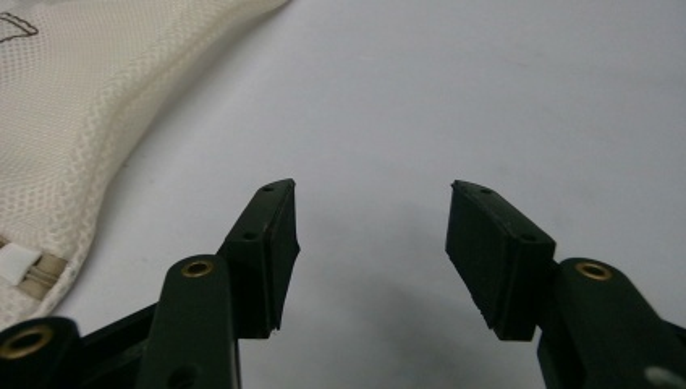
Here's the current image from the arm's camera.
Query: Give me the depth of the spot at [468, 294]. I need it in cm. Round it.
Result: 12 cm.
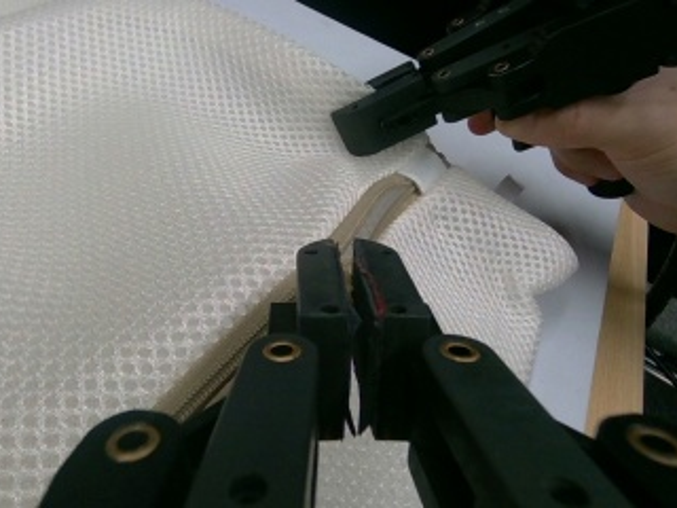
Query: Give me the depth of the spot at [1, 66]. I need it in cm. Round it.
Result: 17 cm.
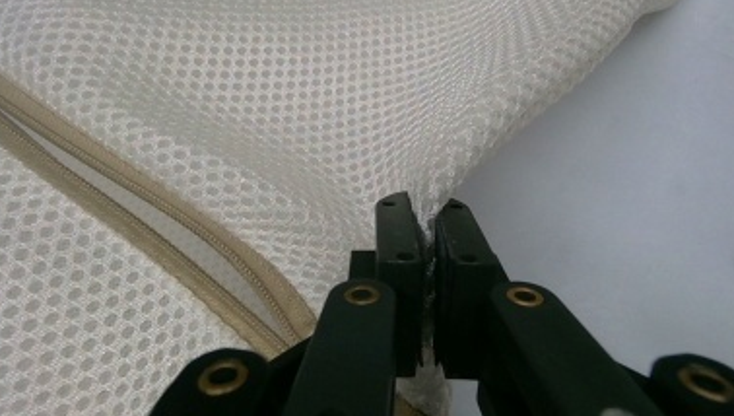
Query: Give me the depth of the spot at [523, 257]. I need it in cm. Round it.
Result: 14 cm.
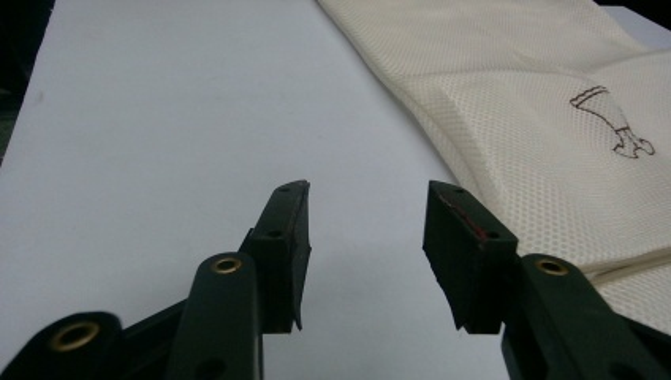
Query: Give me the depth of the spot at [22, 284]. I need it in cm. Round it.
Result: 15 cm.
